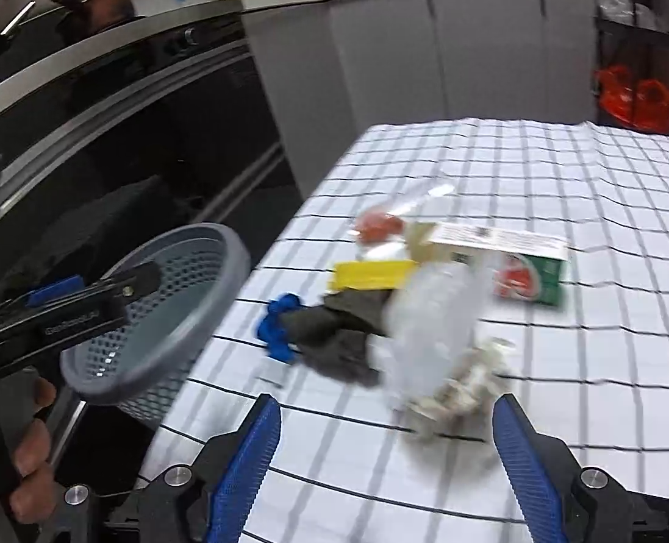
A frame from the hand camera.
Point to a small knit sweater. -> No small knit sweater in view, so I can't say.
Tell me the distance from the camera to the basket. Tell me briefly. -> Somewhere near 0.541m.
What's the depth to the spot at pixel (x=220, y=365)? Tell me briefly. -> Approximately 0.300m.
the spot at pixel (x=355, y=318) further than 0.13m from cam
Return a boolean. -> true
